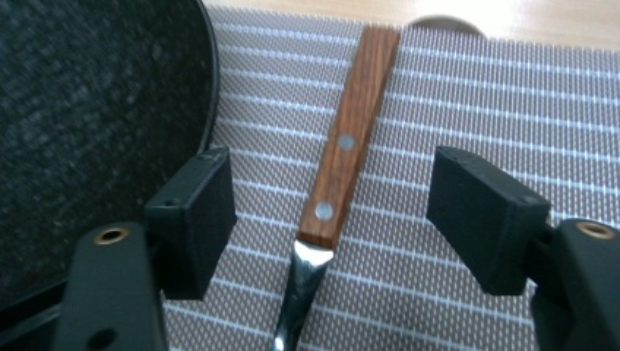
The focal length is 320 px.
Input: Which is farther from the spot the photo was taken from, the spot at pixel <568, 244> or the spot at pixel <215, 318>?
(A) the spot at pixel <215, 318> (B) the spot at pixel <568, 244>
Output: (A)
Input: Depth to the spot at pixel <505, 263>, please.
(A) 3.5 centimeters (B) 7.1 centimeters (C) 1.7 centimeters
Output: (B)
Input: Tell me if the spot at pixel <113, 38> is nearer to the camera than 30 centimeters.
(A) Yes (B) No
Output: (A)
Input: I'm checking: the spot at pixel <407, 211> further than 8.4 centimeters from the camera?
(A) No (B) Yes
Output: (B)
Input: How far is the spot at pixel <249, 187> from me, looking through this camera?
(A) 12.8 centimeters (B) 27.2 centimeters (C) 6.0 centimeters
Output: (A)
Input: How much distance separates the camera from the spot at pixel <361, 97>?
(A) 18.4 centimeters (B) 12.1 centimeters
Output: (B)
